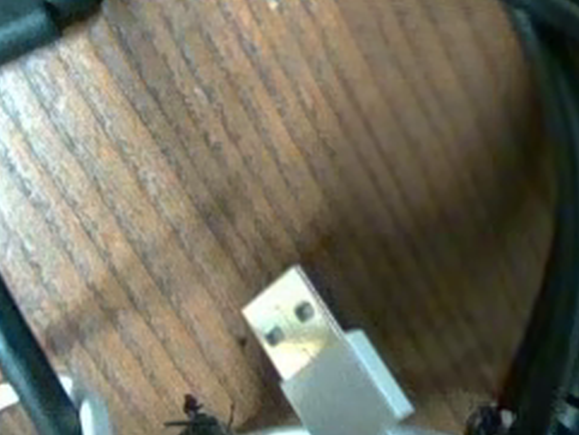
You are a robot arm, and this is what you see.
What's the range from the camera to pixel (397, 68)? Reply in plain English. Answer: From the lens, pixel (397, 68) is about 12.0 centimetres away.
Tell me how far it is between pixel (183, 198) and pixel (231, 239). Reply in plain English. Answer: The estimated distance from pixel (231, 239) to pixel (183, 198) is 1.0 centimetres.
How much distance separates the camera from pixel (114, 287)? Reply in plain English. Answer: The estimated depth of pixel (114, 287) from the camera is 12.3 centimetres.
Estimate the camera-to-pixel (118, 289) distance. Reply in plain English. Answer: The distance between the lens and pixel (118, 289) is 12.3 centimetres.
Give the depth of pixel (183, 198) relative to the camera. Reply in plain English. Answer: The distance between the lens and pixel (183, 198) is 12.1 centimetres.
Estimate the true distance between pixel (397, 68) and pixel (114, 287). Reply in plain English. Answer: As the crow flies, pixel (397, 68) to pixel (114, 287) is 5.6 centimetres.
